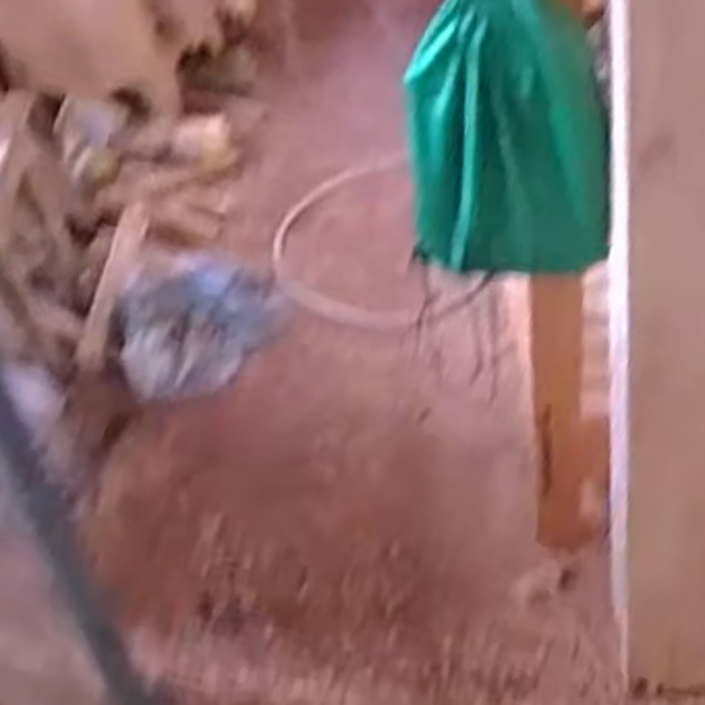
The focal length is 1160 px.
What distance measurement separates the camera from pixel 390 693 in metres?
1.722

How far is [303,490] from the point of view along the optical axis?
2.038m

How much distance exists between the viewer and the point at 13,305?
85.34 inches

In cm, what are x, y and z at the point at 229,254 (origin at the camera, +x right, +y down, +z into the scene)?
(-25.2, -20.8, 252.1)

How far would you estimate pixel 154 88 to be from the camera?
2.825 metres

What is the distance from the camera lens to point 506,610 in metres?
1.782

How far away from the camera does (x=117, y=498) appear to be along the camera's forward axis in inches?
80.26

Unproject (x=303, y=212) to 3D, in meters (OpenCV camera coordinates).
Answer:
(-0.101, -0.312, 2.639)

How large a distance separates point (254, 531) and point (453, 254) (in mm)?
764

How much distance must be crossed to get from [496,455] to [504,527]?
0.165m

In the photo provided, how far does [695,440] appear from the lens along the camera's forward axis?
55.01 inches

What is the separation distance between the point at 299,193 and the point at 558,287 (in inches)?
48.98

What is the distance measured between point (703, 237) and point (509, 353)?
933 mm

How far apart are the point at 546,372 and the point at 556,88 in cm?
50.6

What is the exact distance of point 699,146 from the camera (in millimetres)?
1199

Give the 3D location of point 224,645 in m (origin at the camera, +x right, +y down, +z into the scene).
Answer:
(-0.185, 0.441, 1.776)

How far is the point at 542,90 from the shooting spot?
1.241 meters
